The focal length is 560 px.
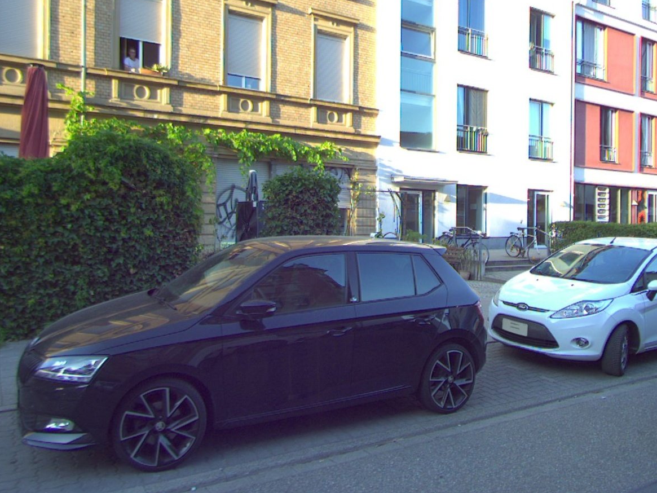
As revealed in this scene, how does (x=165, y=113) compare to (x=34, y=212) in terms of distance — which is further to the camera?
(x=165, y=113)

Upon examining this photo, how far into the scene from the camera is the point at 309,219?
9.16 m

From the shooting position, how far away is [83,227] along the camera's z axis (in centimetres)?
742

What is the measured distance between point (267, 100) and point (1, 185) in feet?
33.3

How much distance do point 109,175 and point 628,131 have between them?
83.6ft

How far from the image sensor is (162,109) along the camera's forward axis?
1455 cm

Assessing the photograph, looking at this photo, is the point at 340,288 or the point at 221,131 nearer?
the point at 340,288

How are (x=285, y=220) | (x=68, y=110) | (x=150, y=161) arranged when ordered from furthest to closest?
(x=68, y=110), (x=285, y=220), (x=150, y=161)

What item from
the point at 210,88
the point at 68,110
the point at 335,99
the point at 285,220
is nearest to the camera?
the point at 285,220

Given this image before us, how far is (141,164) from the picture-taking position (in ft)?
25.5

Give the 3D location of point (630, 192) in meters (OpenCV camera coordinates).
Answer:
(14.51, -2.49, 26.14)

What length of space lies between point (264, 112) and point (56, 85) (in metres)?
5.45

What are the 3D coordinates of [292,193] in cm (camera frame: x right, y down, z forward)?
(-58, -83, 910)

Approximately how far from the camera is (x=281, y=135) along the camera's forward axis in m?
16.3

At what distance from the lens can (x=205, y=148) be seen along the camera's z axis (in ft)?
50.4

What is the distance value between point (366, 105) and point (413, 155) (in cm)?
243

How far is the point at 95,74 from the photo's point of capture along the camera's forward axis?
45.7 feet

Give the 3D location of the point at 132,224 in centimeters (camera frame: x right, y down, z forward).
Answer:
(-270, -29, 772)

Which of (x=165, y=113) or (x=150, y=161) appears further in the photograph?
(x=165, y=113)

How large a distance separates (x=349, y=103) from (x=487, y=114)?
6.25 metres

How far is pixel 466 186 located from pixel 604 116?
25.1ft

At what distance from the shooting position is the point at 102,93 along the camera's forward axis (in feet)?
45.9

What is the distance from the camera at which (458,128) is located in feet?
66.5
